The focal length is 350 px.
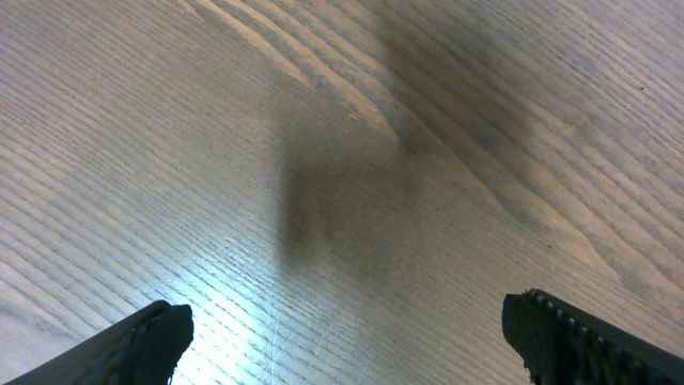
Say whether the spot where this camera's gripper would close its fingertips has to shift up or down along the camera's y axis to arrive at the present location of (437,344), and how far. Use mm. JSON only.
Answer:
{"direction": "down", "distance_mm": 52}

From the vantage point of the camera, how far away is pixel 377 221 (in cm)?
19.9

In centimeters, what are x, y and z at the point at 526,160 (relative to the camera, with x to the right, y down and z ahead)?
(11.0, -2.0, 21.0)

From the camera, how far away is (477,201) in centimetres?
20.5

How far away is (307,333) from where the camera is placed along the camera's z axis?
0.625ft

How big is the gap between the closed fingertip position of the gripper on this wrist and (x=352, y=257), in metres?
0.101

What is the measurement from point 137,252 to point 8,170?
3.18 inches

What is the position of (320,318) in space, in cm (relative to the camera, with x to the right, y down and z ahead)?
(-1.4, 6.9, 19.2)

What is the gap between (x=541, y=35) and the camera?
218 mm

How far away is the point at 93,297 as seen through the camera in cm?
18.2

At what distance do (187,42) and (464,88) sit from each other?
0.164 meters

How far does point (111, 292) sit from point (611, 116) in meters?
0.312

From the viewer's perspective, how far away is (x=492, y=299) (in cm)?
20.1

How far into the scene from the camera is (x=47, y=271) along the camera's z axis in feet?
0.594

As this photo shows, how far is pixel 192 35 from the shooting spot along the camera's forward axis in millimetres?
198

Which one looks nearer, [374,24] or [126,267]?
[126,267]

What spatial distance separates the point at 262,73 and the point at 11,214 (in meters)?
0.153

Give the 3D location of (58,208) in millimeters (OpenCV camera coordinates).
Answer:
(-154, 8, 184)

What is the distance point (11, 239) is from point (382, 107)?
0.212 m

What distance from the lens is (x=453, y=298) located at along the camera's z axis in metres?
0.199

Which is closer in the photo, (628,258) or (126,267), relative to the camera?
(126,267)

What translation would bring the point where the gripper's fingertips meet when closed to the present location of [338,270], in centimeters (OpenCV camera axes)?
(-0.3, 0.9, 10.0)

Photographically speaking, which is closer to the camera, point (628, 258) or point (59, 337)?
point (59, 337)

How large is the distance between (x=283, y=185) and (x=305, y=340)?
0.283 ft

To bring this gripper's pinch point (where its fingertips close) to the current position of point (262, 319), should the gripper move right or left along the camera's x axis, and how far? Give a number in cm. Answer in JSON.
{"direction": "left", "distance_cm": 4.4}
